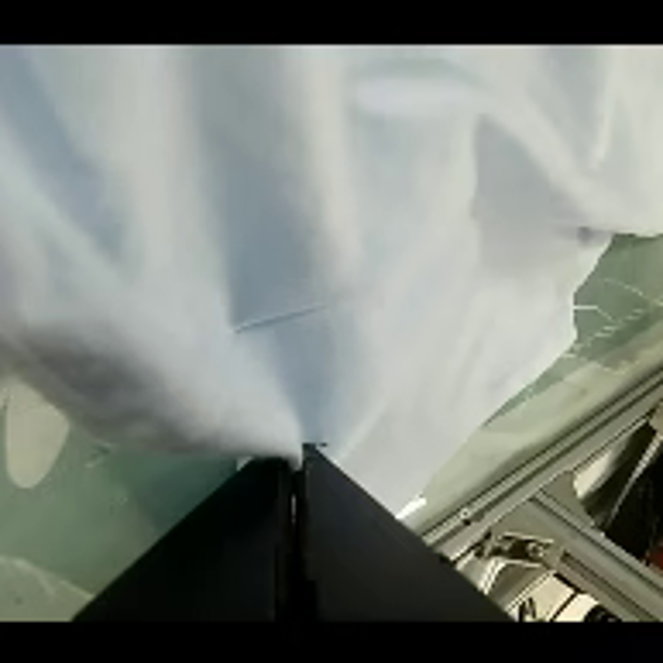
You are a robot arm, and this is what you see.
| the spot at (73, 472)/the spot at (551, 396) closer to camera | the spot at (73, 472) |
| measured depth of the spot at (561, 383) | 39.4cm |
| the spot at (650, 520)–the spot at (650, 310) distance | 31.7cm |
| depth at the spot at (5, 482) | 15.4cm |
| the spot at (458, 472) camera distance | 35.8cm |
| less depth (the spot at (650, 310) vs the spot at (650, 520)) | the spot at (650, 310) |
